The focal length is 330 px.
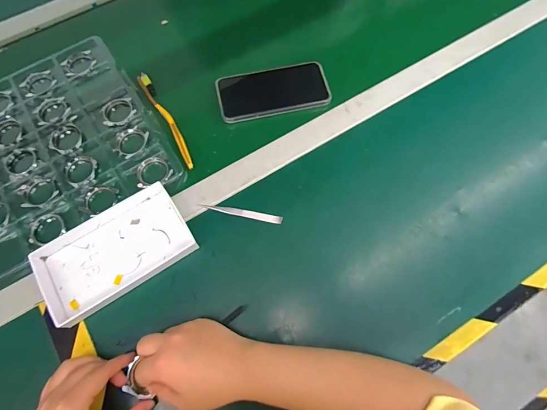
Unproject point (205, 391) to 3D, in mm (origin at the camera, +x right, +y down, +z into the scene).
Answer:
(-64, 174, 307)

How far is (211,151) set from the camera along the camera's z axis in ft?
1.563

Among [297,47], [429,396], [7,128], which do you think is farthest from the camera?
[297,47]

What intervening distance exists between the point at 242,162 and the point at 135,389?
297 mm

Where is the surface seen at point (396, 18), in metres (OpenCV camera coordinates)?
(0.406, -0.621, 1.124)

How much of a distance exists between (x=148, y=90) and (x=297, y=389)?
44.6cm

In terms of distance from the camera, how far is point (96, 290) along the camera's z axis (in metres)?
0.394

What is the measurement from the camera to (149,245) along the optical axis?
1.353 ft

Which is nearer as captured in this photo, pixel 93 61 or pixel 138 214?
pixel 138 214

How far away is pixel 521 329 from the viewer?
1073mm

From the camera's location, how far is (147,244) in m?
0.413

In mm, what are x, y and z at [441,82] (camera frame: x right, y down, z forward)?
(254, -186, 519)

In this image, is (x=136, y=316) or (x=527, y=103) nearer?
(x=136, y=316)

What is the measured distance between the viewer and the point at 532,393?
1.028m

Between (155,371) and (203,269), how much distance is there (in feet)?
0.426

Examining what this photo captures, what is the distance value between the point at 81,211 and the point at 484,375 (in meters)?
1.188

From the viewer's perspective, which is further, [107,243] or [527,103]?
[527,103]

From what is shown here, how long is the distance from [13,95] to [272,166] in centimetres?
41.4

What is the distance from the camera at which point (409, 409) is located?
29.6 cm

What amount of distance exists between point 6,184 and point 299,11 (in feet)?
2.506

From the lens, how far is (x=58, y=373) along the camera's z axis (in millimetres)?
326

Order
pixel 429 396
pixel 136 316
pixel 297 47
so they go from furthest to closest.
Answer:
1. pixel 297 47
2. pixel 136 316
3. pixel 429 396

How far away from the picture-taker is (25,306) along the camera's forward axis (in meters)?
0.381
